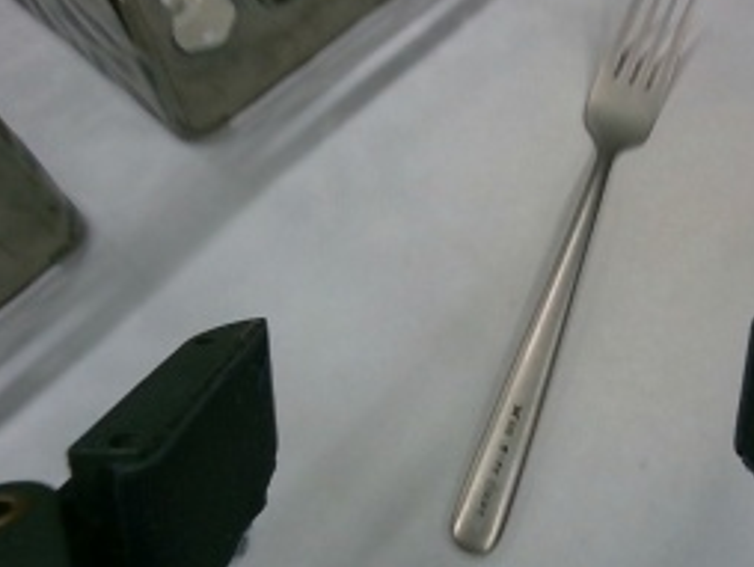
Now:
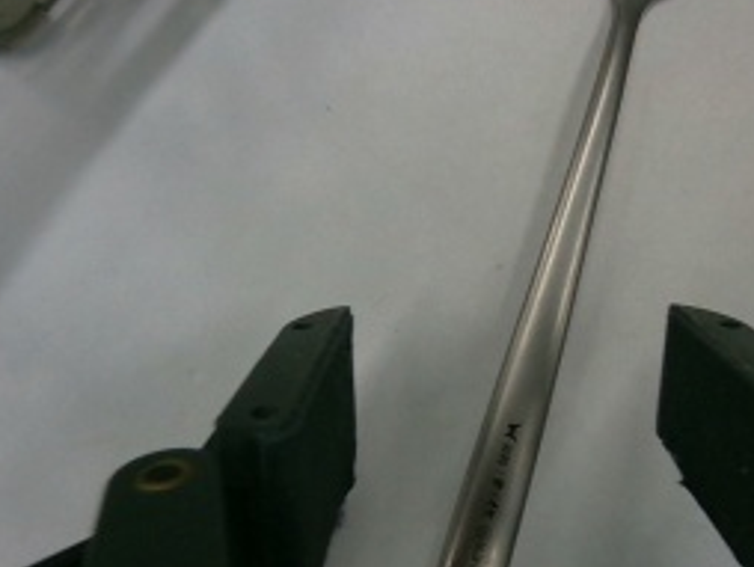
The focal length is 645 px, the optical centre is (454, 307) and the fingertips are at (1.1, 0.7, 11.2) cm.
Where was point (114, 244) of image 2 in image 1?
[247, 263]
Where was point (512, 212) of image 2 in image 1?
[523, 268]
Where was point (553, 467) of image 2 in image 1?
[547, 443]
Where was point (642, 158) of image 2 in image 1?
[615, 244]
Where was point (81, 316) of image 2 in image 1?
[216, 307]
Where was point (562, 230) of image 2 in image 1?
[558, 281]
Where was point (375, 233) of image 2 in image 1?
[426, 273]
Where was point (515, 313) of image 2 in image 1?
[521, 332]
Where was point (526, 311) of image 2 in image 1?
[531, 330]
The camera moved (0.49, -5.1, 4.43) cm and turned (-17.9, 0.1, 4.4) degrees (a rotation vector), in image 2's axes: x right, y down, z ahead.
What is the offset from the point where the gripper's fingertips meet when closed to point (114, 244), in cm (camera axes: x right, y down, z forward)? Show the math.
Match in image 1: (247, 263)
Lens distortion: small
Corrected for the turn = (247, 263) rotated by (17.9, -0.1, -4.4) degrees = (220, 67)
Disparity in y = 67 - 244 = -177 px
Pixels from centre = 67 - 307 = -240 px
Depth = (focal length × move down - pixels from centre × move ahead) / disparity = (645 × (-5.1) - (-240) × 4.43) / (-177) = (-3289.5 - (-1063.2)) / (-177) = -2226.3 / (-177) = 12.6 cm
Right of the camera = (x - centre x) × depth / focal length = (114 - 454) × 12.6 / 645 = -6.6 cm
Down from the camera = (y - centre y) × depth / focal length = (244 - 307) × 12.6 / 645 = -1.2 cm
Offset = (right, down, depth) - fingertips = (-6.6, -1.2, 12.6) - (1.1, 0.7, 11.2) = (-7.7, -1.9, 1.4) cm
Between the fingers? no
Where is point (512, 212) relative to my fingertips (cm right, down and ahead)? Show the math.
Match in image 1: (523, 268)
Lens distortion: small
Corrected for the turn = (523, 268) rotated by (17.9, -0.1, -4.4) degrees = (515, 49)
Disparity in y = 49 - 212 = -163 px
Pixels from centre = 49 - 307 = -258 px
Depth = (focal length × move down - pixels from centre × move ahead) / disparity = (645 × (-5.1) - (-258) × 4.43) / (-163) = (-3289.5 - (-1142.94)) / (-163) = -2146.56 / (-163) = 13.2 cm
Right of the camera = (x - centre x) × depth / focal length = (512 - 454) × 13.2 / 645 = 1.2 cm
Down from the camera = (y - centre y) × depth / focal length = (212 - 307) × 13.2 / 645 = -1.9 cm
Offset = (right, down, depth) - fingertips = (1.2, -1.9, 13.2) - (1.1, 0.7, 11.2) = (0.1, -2.6, 2.0) cm
Between the fingers? no
